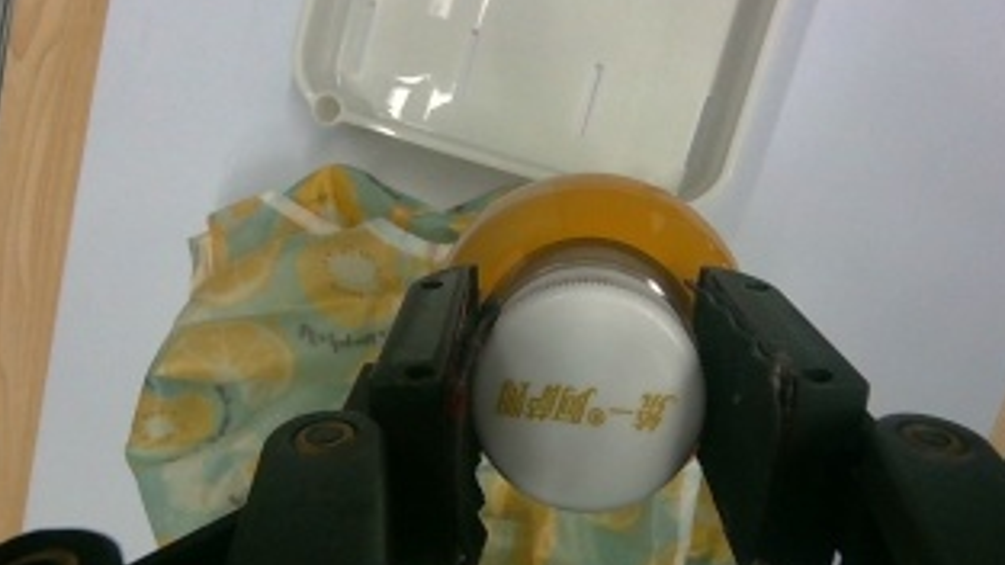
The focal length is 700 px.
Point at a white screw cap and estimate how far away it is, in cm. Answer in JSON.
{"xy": [582, 399], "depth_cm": 9.1}
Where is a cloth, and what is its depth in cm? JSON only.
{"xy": [242, 351], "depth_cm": 26.7}
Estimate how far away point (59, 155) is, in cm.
39.9
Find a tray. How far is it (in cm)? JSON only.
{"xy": [329, 27], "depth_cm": 32.9}
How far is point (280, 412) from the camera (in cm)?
29.1
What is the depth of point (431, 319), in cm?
9.2
